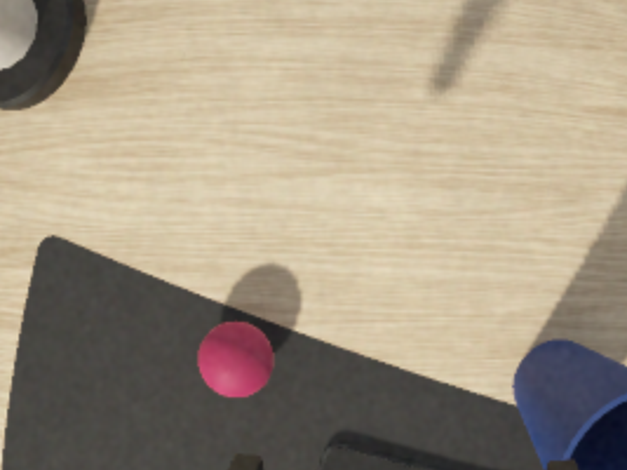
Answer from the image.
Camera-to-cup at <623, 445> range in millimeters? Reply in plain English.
I'd say 256 mm.
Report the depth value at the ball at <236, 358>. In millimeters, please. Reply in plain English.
I'd say 278 mm.
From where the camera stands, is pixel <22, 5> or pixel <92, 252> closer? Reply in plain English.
Pixel <22, 5>.
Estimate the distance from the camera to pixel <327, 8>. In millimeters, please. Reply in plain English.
Pixel <327, 8> sits about 294 mm away.
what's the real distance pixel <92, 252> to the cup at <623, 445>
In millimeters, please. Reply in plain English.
It's about 308 mm.
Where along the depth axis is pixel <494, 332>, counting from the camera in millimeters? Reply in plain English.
Close to 308 mm.
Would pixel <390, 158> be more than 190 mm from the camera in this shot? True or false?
true
